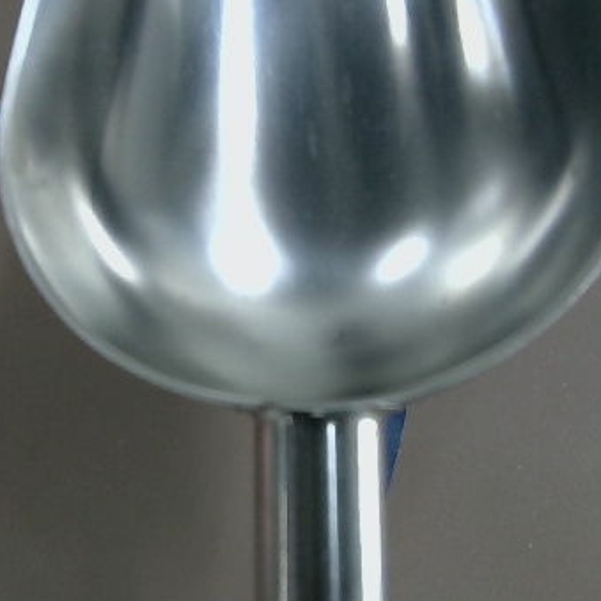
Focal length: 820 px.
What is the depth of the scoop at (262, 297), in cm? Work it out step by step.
Physical span ≈ 8.9 cm
Opposite edges: (46, 297), (575, 297)
Apparent span = 575 − 46 = 529 px
Depth = focal length × physical span ÷ apparent span = 820 × 8.9 ÷ 529 = 13.8 cm
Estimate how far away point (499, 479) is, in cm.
30.1
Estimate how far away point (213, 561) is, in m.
0.302
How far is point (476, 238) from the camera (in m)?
0.139
